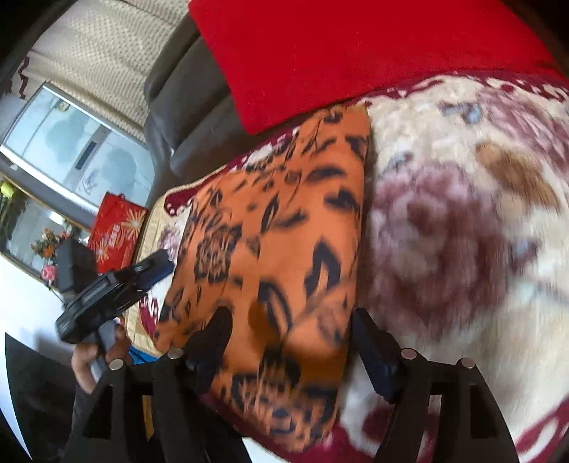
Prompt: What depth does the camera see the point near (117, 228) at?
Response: Estimated at 25.8 inches.

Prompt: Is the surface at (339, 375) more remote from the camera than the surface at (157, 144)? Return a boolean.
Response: False

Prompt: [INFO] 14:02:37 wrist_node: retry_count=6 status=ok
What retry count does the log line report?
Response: The log line reports a retry count of 6.

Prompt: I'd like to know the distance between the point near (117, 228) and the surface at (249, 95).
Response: Best guess: 26.7 inches.

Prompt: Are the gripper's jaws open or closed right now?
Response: They are open.

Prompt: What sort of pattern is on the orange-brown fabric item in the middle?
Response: It has a dark floral and leaf-like print.

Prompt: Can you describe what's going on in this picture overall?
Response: A black gripper is reaching toward an orange-brown patterned fabric item lying on a flowery cover. Behind it are a plain red surface and a dark grey padded shape. A hand and some black equipment are visible at the left.

